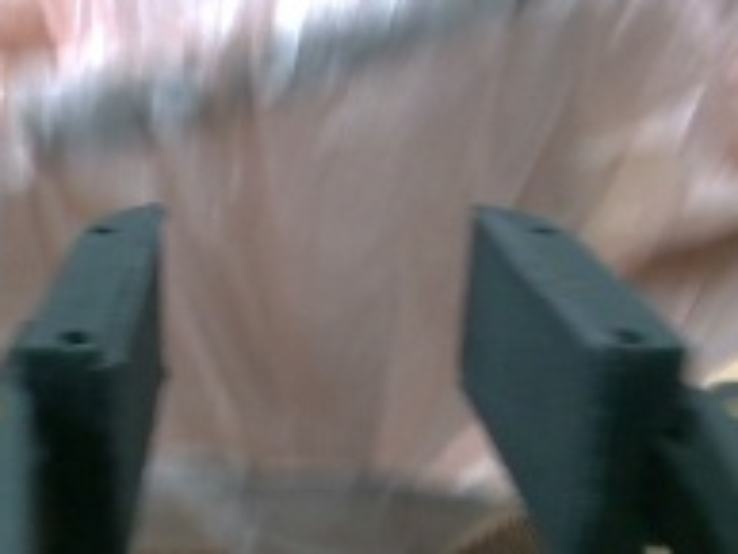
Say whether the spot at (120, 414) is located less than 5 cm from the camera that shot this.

no

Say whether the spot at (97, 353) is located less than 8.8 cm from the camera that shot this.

yes

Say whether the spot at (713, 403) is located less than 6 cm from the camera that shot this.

no

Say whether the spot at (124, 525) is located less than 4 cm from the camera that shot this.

no

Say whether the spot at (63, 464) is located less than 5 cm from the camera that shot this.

no

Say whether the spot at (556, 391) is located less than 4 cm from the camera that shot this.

no

